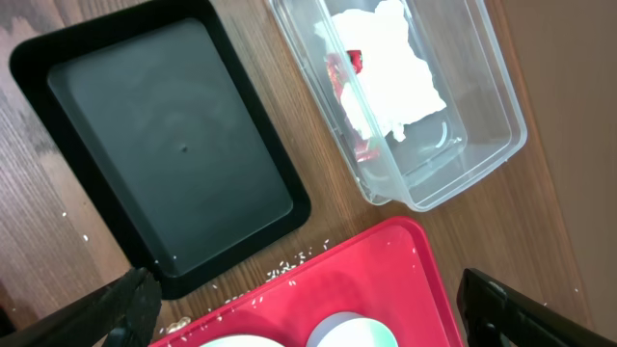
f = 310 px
Query: Sorting the image centre and the black tray near column 133, row 81 by x descending, which comes first, the object or the centre?
Result: the centre
Query: Panning which way, right or left, would carry the black tray near column 133, row 81 out of view before it ever reaches the centre?
Result: right
